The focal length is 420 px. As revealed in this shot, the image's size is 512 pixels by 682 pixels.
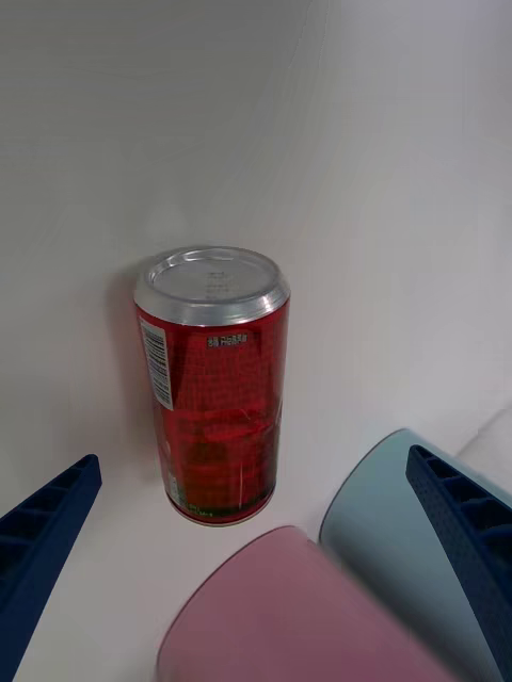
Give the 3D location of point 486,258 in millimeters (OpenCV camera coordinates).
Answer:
(204, -75, 361)

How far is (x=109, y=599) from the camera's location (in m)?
0.226

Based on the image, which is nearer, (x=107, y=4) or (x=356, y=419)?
(x=107, y=4)

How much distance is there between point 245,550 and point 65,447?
18.9 centimetres

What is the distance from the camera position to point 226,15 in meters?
0.129

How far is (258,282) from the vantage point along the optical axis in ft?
0.447

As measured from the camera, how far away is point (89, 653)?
0.775ft

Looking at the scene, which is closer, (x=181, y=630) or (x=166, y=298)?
(x=166, y=298)

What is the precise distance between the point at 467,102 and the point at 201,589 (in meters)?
0.349

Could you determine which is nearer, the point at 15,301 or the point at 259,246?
the point at 15,301

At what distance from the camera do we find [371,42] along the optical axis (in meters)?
0.171

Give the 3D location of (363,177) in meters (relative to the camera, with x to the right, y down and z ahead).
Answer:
(0.055, -0.083, 0.206)

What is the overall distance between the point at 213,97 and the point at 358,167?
3.53 inches

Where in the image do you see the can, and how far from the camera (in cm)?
[212, 383], 13.2 cm

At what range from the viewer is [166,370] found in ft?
0.431

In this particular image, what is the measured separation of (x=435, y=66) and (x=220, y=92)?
0.430ft

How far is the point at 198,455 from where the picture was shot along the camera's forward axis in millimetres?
150

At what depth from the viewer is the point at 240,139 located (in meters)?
0.152
